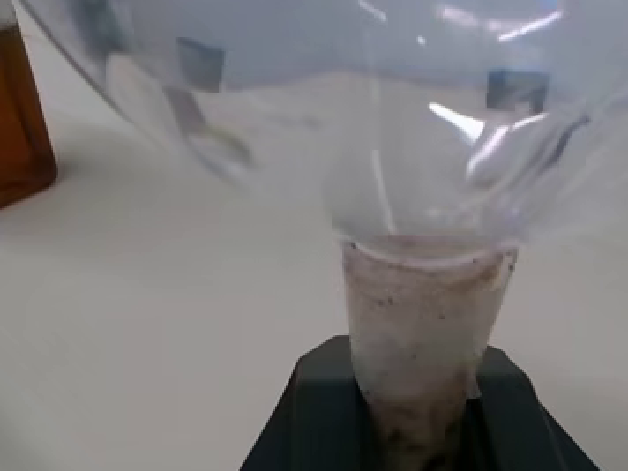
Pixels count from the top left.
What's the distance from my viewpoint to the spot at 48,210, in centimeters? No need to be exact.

27 centimeters

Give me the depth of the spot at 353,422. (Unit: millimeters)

67 millimeters

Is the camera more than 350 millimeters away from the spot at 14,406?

no

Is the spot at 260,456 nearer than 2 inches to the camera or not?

no

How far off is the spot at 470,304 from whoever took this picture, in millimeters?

63 millimeters

